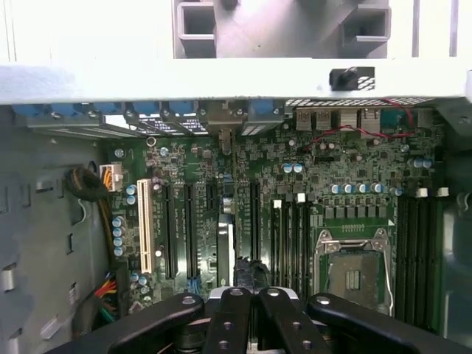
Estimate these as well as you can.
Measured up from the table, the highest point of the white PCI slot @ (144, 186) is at 1.9 centimeters.
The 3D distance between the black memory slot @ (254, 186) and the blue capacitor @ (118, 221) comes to 13.0 centimeters.
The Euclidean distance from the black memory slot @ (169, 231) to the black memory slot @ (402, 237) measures 22.5 centimeters.
